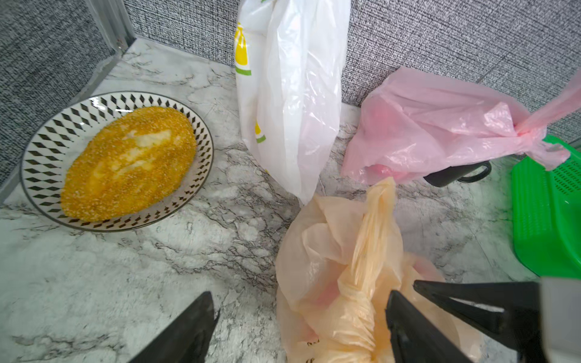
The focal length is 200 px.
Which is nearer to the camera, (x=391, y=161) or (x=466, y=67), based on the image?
(x=391, y=161)

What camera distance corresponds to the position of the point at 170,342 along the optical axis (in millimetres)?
61

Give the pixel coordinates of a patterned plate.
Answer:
(41,138)

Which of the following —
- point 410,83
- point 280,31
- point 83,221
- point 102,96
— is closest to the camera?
point 280,31

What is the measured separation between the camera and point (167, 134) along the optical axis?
0.867 feet

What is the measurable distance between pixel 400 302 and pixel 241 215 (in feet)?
0.85

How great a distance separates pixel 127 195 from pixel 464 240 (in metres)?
0.57

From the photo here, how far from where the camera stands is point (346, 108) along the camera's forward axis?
0.49m

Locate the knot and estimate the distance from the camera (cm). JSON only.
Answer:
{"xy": [355, 301], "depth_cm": 14.7}

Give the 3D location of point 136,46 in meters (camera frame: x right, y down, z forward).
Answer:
(-0.314, -0.254, 0.396)

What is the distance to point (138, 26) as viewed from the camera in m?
0.42

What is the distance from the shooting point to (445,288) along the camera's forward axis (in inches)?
6.78

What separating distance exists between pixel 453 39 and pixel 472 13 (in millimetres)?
42

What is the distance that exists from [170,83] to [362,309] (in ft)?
1.49

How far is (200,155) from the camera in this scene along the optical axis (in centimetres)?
31.3

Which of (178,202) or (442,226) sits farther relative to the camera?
(442,226)

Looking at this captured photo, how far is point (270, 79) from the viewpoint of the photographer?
9.05 inches

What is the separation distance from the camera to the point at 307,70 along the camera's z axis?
10.28 inches

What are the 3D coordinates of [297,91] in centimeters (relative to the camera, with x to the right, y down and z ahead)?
(0.1, -10.0, 23.2)
